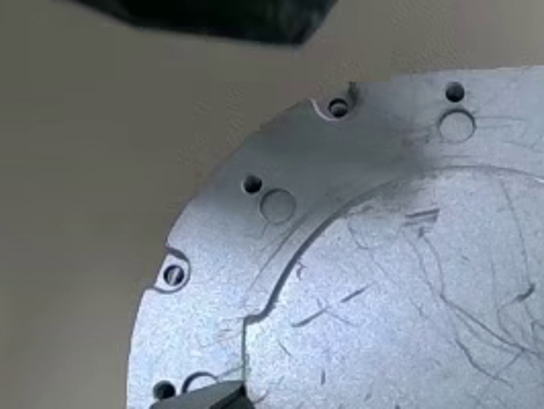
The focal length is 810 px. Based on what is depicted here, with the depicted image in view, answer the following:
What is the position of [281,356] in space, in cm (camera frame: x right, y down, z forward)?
(0.1, 1.9, 10.2)

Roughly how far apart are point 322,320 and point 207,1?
0.043 metres

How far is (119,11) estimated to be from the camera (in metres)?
0.078

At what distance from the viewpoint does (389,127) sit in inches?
4.30

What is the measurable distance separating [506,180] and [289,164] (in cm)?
2.9

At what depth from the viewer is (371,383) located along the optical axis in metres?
0.098

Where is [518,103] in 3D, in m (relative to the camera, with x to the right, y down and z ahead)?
(0.033, -0.014, 0.107)

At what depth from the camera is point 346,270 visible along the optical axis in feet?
0.338

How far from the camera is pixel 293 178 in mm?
111

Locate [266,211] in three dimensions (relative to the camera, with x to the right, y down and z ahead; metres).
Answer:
(-0.001, 0.001, 0.110)

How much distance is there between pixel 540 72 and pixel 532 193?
18 millimetres

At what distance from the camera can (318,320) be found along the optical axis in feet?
0.335

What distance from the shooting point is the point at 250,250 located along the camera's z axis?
0.108m

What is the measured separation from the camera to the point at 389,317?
100 mm

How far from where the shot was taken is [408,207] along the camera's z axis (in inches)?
4.09
